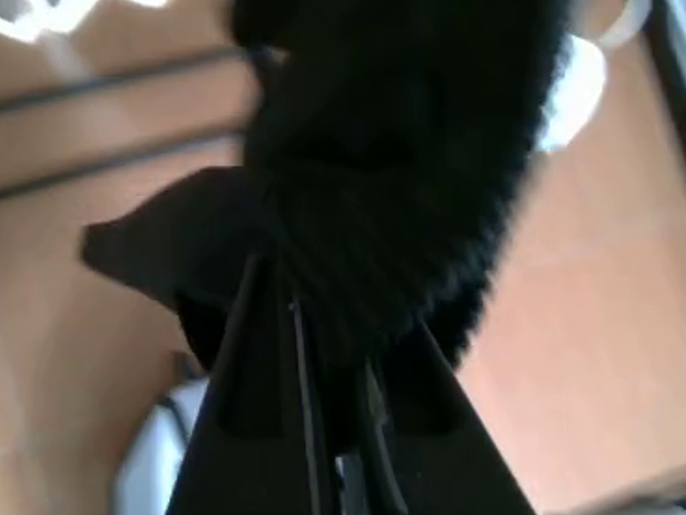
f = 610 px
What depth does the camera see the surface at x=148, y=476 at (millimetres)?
893 mm
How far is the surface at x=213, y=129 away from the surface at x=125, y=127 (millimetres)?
177 mm
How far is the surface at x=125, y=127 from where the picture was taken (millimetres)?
1192 mm
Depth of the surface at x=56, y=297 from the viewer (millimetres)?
1108 mm
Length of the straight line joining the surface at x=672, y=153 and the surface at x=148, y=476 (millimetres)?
1498 mm
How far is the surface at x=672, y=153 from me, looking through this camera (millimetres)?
1675 mm
